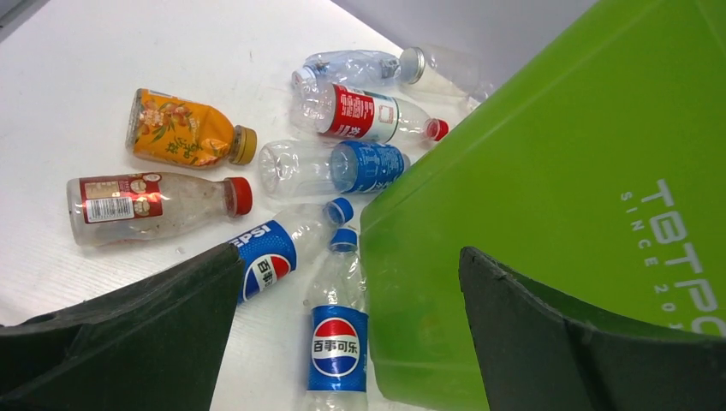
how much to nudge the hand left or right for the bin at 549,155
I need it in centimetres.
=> 11.9cm to the right.
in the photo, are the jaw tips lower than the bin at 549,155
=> Yes.
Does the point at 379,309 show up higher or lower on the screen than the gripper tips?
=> Lower.
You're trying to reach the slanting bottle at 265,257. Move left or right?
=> Left.
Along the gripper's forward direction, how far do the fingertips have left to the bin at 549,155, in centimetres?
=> Roughly 8.8cm.
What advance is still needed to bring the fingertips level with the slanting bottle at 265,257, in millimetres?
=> Roughly 99mm.
